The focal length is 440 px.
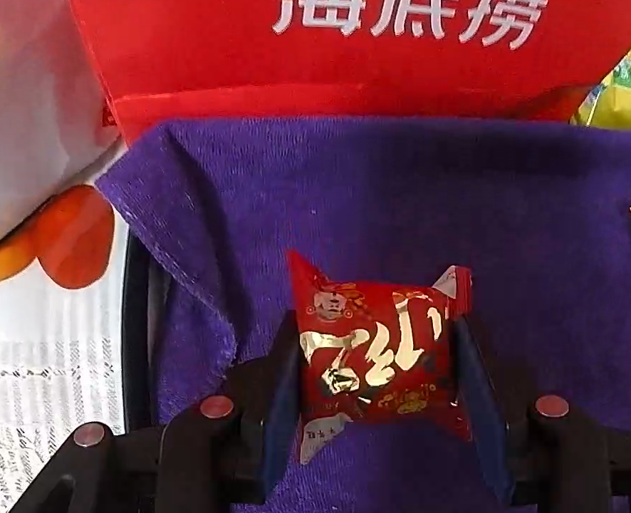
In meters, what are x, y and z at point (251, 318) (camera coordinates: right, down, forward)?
(-0.025, 0.024, 0.166)

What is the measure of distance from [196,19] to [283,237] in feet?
0.30

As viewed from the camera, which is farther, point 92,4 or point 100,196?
point 100,196

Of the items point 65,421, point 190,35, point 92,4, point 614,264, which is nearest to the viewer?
point 92,4

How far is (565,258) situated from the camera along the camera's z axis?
18.5 cm

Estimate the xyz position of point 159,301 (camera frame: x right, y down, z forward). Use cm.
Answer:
(-5.5, 1.6, 14.8)

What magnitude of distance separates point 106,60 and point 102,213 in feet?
0.25

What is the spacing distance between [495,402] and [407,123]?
126 mm

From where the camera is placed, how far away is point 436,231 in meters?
0.18

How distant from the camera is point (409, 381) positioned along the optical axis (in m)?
0.10

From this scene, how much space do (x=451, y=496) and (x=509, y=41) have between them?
17.5 cm

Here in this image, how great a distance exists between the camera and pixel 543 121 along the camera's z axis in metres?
0.18

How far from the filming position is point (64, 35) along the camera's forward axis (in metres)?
0.15

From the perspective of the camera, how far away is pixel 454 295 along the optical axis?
4.36 inches

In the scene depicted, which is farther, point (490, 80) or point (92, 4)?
point (490, 80)

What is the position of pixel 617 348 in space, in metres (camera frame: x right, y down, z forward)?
(0.140, 0.048, 0.169)

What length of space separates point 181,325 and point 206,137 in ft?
0.23

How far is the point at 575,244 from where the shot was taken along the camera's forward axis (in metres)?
0.19

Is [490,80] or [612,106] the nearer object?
[490,80]

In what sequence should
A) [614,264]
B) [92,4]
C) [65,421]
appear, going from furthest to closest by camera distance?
[614,264] → [65,421] → [92,4]

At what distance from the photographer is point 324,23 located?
0.424 ft

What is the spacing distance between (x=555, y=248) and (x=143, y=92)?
0.632ft

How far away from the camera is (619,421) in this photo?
0.15 meters
